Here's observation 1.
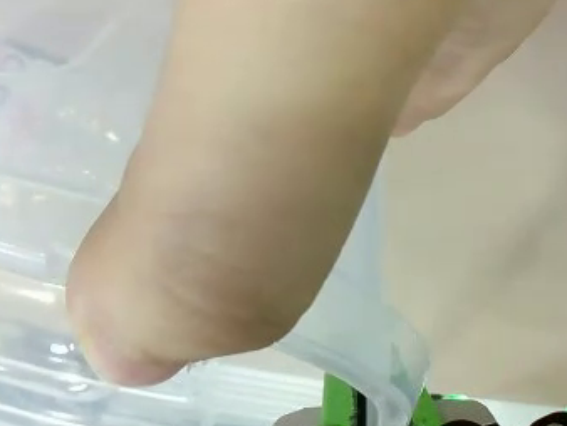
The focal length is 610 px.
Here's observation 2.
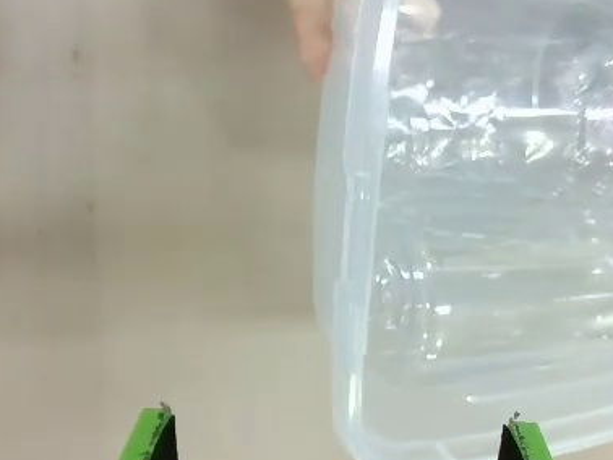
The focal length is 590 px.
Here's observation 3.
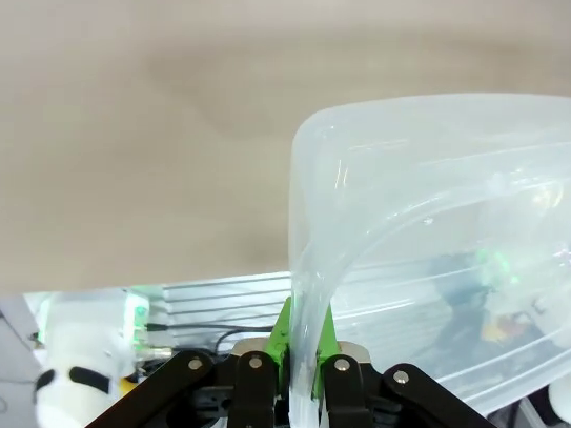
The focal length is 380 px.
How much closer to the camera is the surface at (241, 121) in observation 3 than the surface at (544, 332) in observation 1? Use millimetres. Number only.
132
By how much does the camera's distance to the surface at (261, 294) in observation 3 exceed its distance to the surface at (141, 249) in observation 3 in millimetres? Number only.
278
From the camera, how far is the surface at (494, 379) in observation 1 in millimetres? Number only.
508
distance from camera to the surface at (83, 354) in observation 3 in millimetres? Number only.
415
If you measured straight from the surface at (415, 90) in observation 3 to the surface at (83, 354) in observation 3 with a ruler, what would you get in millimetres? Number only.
486
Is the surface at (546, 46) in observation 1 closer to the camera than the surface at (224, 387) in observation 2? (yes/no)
yes
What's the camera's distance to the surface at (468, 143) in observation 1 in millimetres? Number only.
327
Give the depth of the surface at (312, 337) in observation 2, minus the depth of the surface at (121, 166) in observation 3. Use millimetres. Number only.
88
